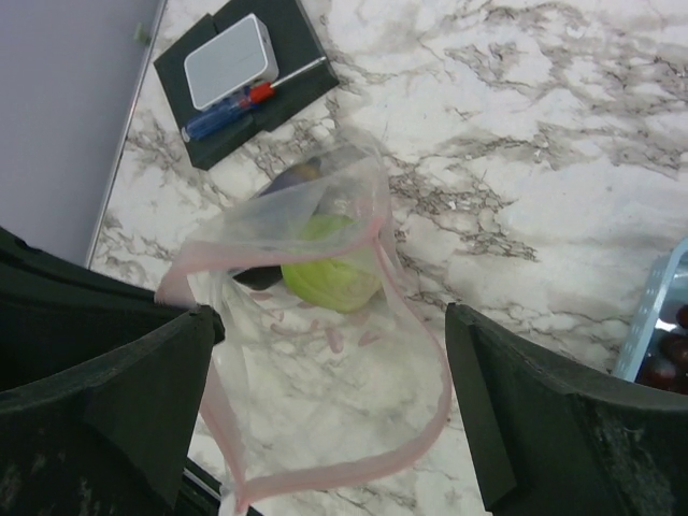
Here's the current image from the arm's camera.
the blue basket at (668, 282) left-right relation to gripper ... Right
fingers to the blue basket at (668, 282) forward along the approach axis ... 82 millimeters
